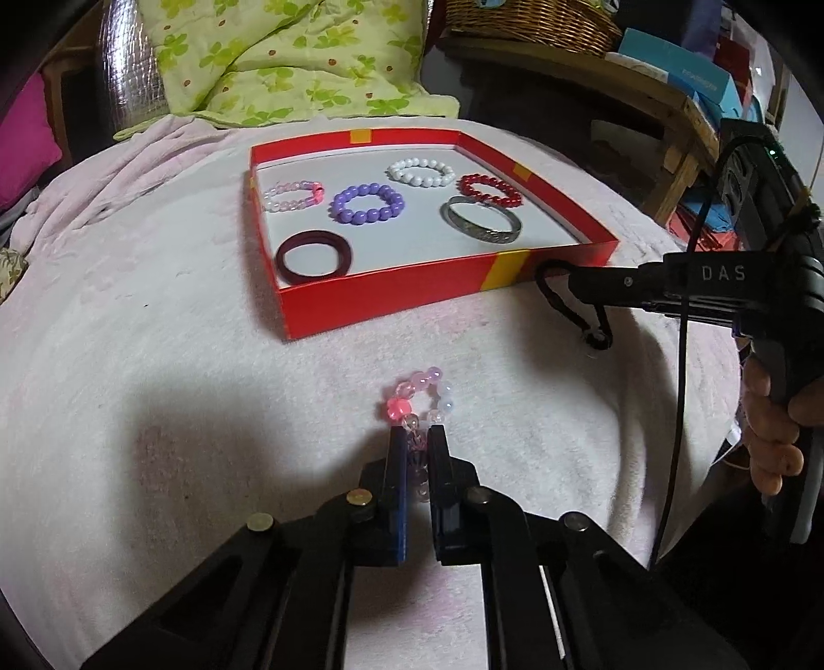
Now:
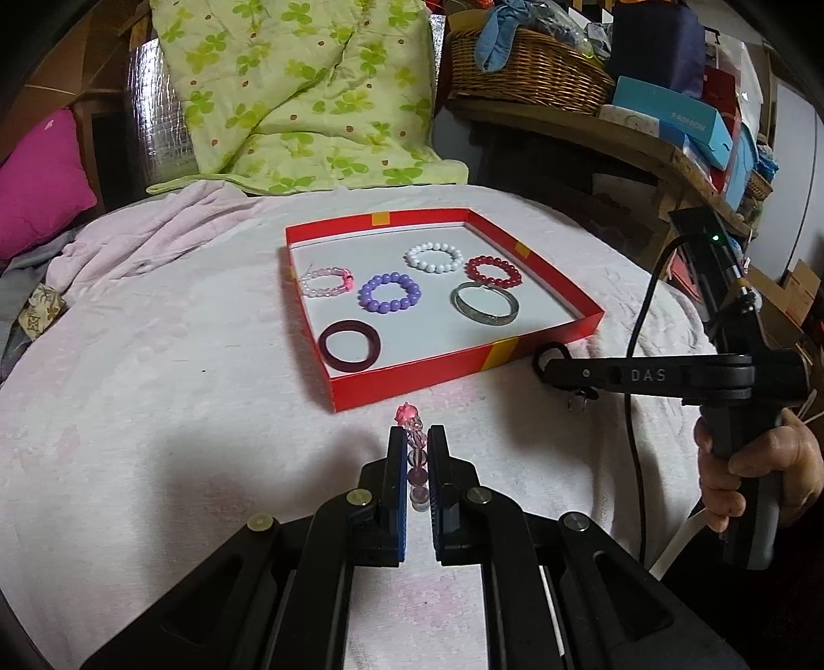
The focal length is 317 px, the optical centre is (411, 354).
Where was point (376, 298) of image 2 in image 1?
[350, 207]
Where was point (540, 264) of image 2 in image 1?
[543, 187]
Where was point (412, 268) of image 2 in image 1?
[395, 182]
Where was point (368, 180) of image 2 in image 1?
[350, 110]
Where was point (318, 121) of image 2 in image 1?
[298, 55]
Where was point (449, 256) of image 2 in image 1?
[438, 173]
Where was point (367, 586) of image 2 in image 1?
hidden
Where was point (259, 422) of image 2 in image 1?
[199, 358]
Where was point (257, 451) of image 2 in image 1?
[193, 395]
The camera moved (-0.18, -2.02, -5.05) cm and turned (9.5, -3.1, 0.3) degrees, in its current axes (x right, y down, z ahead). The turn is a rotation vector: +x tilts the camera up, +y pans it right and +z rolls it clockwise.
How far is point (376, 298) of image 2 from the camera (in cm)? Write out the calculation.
Match in image 1: (350, 207)
Lens distortion: too large to triangulate
Estimated depth ≈ 28.8 cm
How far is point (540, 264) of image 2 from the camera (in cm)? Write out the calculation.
Match in image 1: (543, 187)
Lens distortion: too large to triangulate
Estimated depth ≈ 33.8 cm
